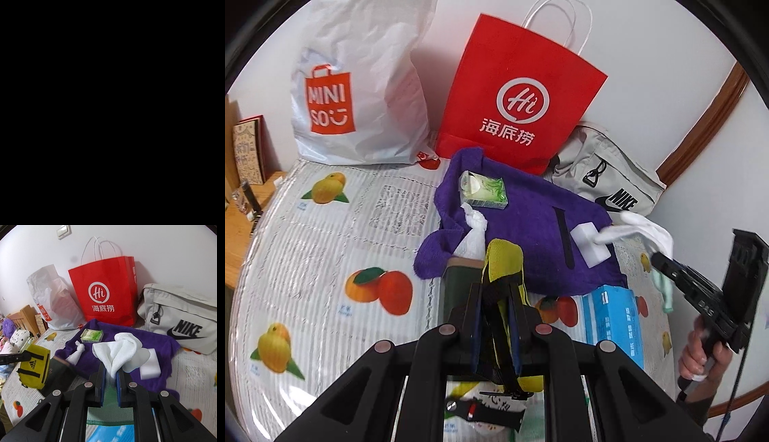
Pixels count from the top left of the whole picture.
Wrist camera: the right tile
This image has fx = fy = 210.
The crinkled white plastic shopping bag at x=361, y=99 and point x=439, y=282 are 24.7 centimeters apart.
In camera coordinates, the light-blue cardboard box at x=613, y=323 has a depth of 24.4 centimeters.
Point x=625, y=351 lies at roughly 22.2 centimeters from the camera.
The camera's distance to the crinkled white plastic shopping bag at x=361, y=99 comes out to 16.9 centimeters.
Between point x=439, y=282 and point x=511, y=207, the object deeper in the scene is point x=511, y=207.
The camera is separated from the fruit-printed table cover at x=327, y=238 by 20.8 centimeters.
